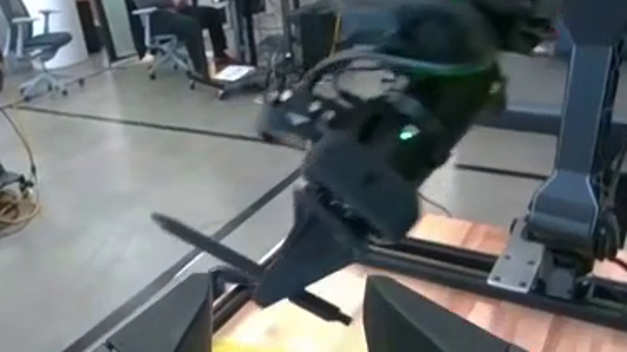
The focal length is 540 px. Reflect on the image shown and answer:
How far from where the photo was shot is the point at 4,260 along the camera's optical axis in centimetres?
241.7

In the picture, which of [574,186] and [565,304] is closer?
[574,186]

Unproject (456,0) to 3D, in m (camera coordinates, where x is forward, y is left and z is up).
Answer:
(0.286, -0.070, 0.087)

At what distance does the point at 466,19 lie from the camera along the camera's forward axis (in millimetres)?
296

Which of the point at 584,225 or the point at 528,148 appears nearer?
the point at 584,225

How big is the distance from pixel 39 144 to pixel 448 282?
376.3 cm

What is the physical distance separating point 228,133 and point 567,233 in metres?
3.181

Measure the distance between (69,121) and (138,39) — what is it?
1.197 meters

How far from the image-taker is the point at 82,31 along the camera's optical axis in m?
5.244

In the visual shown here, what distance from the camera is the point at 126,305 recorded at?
2071 mm

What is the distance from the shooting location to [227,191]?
2.917 meters

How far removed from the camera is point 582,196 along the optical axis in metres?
0.628

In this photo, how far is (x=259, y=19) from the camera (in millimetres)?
4539

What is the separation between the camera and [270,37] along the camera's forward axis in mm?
4397

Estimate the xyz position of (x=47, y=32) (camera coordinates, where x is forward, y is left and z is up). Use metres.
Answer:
(4.901, 2.513, 1.362)

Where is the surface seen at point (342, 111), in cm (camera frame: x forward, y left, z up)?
(33.4, -1.6, 3.8)

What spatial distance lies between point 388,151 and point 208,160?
3059 mm

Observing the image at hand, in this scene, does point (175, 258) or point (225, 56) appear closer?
point (175, 258)

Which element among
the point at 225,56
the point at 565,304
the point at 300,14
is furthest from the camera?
the point at 225,56

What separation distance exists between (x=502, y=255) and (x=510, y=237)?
76 mm

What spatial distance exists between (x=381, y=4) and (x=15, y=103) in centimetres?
518.0

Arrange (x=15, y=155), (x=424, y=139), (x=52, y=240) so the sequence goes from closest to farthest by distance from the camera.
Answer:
(x=424, y=139), (x=52, y=240), (x=15, y=155)

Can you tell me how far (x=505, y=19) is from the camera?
336 mm
